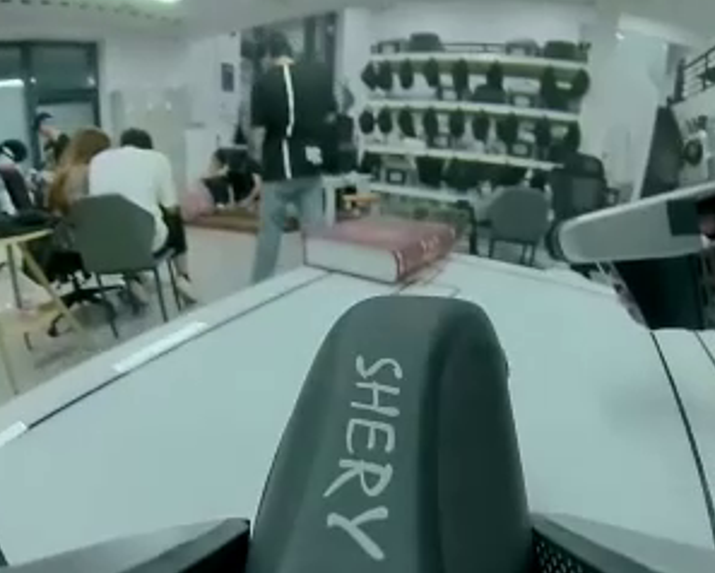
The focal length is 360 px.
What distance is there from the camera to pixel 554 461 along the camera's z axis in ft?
0.63

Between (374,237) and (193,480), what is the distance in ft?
1.36

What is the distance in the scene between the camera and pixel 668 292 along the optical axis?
187 mm

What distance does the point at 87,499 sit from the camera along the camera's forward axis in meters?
0.16

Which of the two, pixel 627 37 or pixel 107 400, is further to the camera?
pixel 627 37

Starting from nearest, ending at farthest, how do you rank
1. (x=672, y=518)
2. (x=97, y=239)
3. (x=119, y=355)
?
(x=672, y=518) < (x=119, y=355) < (x=97, y=239)

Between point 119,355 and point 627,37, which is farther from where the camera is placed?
point 627,37

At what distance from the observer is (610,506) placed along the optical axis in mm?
155

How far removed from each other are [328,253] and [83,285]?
2532 millimetres

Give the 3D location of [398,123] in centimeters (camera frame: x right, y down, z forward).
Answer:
(36.5, -154.0, 331.6)

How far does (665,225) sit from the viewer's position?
5.85 inches

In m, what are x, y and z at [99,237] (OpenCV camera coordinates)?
(-1.276, -0.271, 1.636)

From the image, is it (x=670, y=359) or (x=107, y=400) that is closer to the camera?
(x=107, y=400)

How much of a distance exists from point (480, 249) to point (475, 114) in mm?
1189

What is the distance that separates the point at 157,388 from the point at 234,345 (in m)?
0.08

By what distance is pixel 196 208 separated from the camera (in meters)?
5.06

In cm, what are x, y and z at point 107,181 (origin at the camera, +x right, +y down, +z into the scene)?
(-132.4, -57.9, 174.2)

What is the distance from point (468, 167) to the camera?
3.14m

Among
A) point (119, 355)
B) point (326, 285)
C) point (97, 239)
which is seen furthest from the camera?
point (97, 239)

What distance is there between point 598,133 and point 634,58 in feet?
2.48

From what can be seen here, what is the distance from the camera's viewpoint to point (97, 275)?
5.683 feet

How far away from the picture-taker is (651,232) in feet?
0.51

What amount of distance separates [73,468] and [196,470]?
3.27 inches
